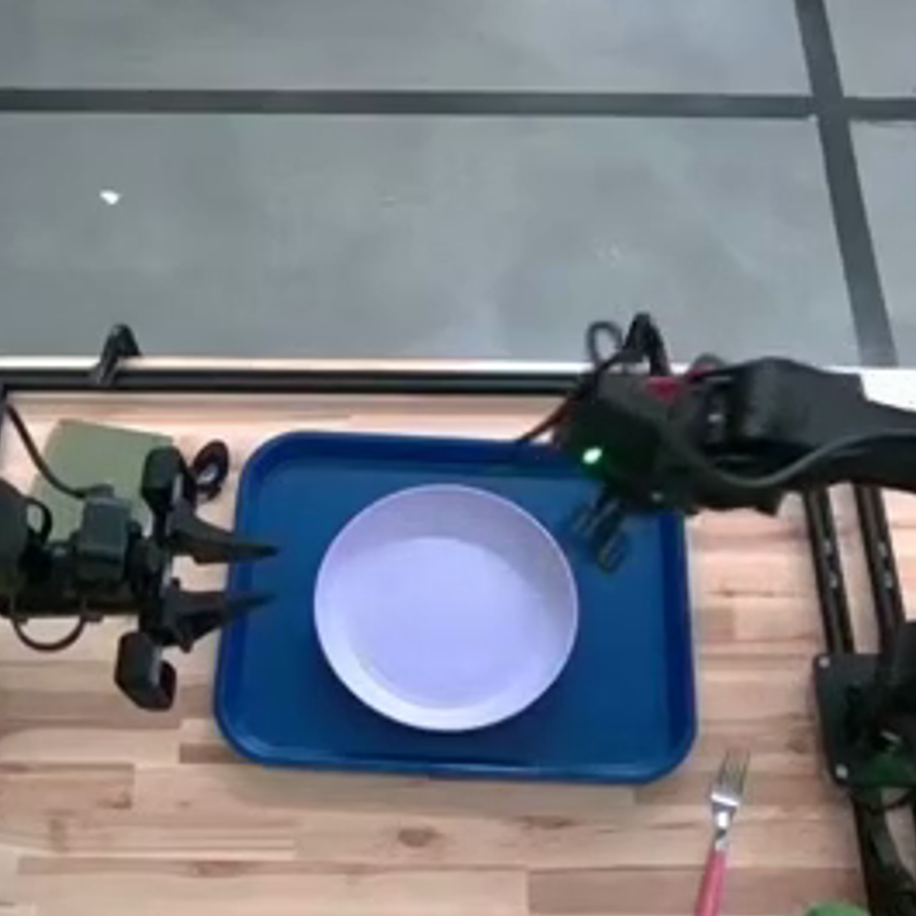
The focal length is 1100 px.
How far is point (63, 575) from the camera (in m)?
0.780
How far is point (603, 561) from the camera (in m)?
0.831
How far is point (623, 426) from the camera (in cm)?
70.7
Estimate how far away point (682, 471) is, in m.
0.688
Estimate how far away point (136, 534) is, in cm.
79.1
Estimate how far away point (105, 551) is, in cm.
73.2
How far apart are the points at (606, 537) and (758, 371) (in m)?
0.193
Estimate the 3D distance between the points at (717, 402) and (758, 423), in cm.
17.8
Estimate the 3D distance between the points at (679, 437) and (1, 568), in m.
0.455
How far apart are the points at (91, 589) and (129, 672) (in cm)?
7.7
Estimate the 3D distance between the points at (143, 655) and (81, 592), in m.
0.081
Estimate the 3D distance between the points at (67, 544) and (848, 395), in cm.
52.9
